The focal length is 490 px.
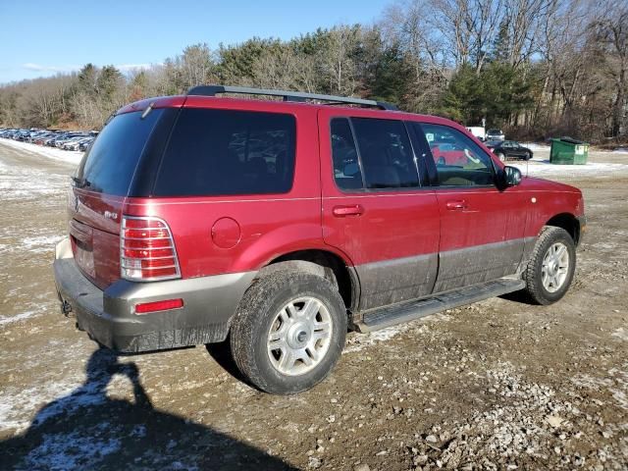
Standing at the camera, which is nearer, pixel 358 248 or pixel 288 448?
pixel 288 448

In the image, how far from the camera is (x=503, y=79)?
53.2 meters

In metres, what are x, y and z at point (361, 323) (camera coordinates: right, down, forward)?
(0.35, 0.65, 3.62)

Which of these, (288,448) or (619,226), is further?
(619,226)

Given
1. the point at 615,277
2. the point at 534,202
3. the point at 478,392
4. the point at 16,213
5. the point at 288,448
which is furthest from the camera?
the point at 16,213

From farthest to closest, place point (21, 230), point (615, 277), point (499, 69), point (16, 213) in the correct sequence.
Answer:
point (499, 69)
point (16, 213)
point (21, 230)
point (615, 277)

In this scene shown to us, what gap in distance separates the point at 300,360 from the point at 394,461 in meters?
0.98

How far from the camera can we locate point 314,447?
2.75 meters

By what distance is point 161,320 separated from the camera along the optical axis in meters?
2.82

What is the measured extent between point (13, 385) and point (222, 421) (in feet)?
5.14

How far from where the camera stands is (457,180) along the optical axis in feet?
13.9

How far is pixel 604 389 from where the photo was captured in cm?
334

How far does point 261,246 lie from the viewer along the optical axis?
305cm

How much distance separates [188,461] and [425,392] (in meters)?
1.58

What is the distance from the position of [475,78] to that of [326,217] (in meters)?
55.6

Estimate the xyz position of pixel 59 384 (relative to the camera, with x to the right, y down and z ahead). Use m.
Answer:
(-1.76, 1.03, 3.40)

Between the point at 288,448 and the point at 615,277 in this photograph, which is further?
the point at 615,277

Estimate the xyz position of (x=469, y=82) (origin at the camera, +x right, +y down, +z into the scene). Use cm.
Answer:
(1669, -1637, 5284)

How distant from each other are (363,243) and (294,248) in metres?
0.58

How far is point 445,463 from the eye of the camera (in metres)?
2.62

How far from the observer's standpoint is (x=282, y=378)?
321cm

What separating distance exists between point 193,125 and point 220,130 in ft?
0.55

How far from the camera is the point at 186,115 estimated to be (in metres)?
2.93
